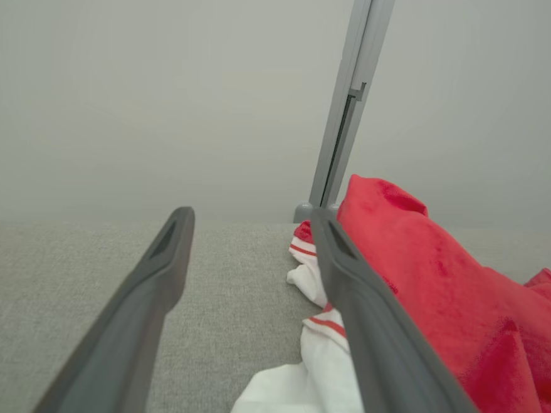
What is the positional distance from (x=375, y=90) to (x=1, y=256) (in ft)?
1.97

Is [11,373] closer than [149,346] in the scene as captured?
No

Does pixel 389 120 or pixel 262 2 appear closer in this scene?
pixel 262 2

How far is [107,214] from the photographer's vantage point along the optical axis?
59.6 cm

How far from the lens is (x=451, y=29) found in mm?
543

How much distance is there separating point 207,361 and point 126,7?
0.51 metres

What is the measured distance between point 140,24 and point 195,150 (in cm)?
22.2

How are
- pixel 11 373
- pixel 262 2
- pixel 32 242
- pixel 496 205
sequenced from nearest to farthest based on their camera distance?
pixel 11 373 < pixel 32 242 < pixel 262 2 < pixel 496 205

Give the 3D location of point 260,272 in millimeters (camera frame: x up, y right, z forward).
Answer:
(-59, -14, 279)

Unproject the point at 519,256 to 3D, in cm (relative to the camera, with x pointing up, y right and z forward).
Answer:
(-5.9, 28.8, 36.8)

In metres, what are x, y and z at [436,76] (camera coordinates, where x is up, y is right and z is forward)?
(0.248, 0.306, 0.583)

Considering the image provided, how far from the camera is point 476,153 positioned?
2.253 ft

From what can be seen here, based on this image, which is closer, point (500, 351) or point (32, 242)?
point (500, 351)

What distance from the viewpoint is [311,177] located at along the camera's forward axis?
646 millimetres

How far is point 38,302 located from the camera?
0.22 metres

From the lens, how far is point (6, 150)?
509 millimetres

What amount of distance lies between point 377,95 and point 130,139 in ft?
1.53

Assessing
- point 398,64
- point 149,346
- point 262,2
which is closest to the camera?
point 149,346

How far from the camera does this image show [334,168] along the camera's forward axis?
65.8 cm

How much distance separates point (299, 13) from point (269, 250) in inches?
15.98

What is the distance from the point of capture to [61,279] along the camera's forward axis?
0.783 feet

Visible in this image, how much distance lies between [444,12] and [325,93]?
24.5cm

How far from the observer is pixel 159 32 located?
18.36 inches
